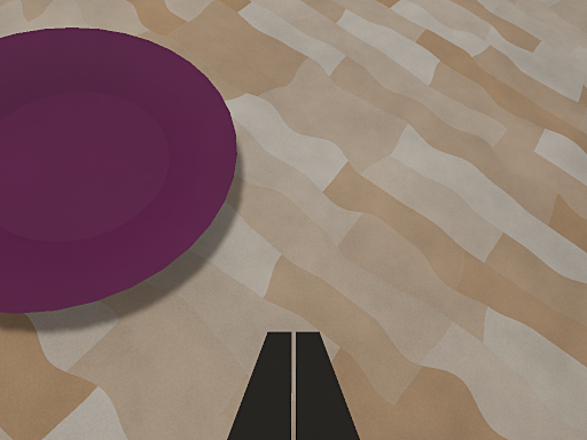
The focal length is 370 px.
In this picture, how far from the camera is the plate at (102, 164) in cm? Use a full sentence.

The scene depth at the plate at (102, 164) is 19.7 centimeters.

How distant is the plate at (102, 164) from point (312, 46) in cm? Use a full sentence.

In the real scene, point (312, 46) and the plate at (102, 164) are separated by 16.5 centimeters, point to point.

Let me know how far beyond point (110, 155) point (540, 157) sits along the viewing direction. Report lengths in cm. Use a full sentence.

The distance from the camera to point (540, 157) minus the distance to point (110, 155) comes out to 5.5 centimeters.

What's the distance to point (502, 96) from the camera position in cm? Use a full sentence.

The scene depth at point (502, 96) is 27.7 centimeters.

depth of point (46, 230)
Report lengths in cm. Use a full sentence.

The range from the camera to point (46, 230) is 17.7 centimeters.

